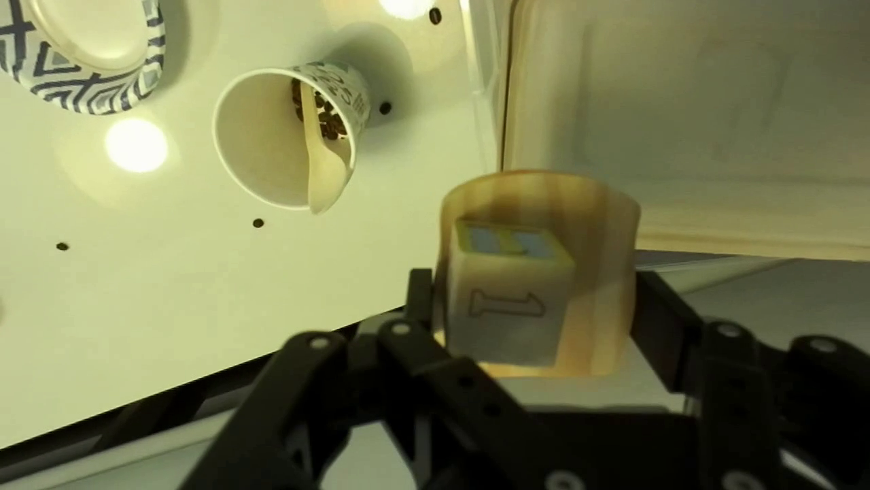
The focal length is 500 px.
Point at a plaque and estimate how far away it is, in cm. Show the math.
Position in the image: (601, 292)
Edge pixels: (435, 269), (635, 281)
Size in the image = √((635 − 435)² + (281 − 269)²) = 200 px
Actual size ≈ 6.4 cm
Depth = focal length × actual size / size in the image = 500 × 6.4 / 200 = 16.0 cm
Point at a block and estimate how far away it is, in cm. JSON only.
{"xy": [506, 306], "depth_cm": 13.9}
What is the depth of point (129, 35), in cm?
39.0
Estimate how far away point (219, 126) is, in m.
0.302
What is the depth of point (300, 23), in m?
0.374
